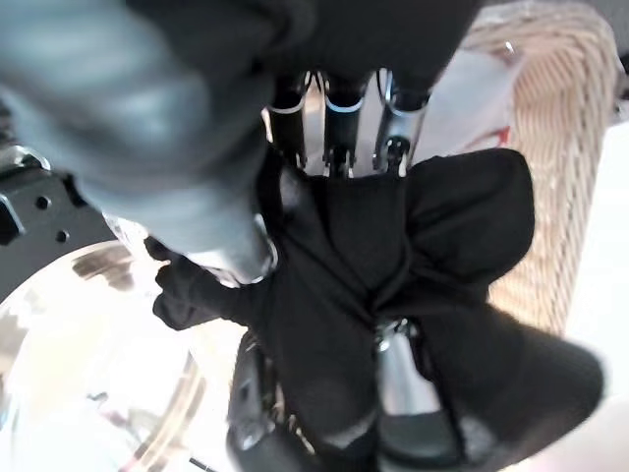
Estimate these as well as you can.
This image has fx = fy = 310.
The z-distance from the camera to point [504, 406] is 3.2 in.
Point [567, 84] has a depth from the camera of 8.1 in.
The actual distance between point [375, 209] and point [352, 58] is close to 1.7 in.
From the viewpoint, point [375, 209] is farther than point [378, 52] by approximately 1.1 in.
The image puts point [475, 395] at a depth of 3.3 in.
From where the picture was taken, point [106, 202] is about 2.7 in away.
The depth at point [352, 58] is 2.8 in.
